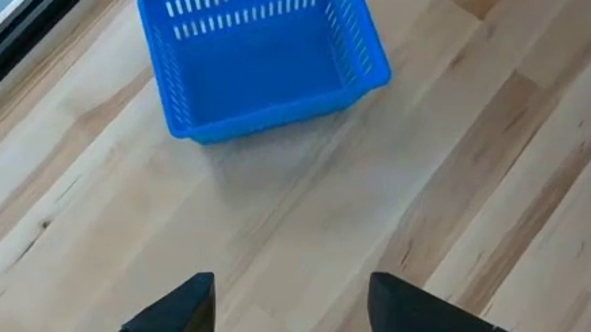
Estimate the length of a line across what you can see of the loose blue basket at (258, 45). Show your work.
Actual size ~ 15.2 cm
Edges: (153, 72), (370, 17)
Size in pixels = sqrt((370 - 153)**2 + (72 - 17)**2) = 224 px
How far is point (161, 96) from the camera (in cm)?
29.0
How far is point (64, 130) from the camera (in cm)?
34.6
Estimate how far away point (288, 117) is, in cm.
32.1
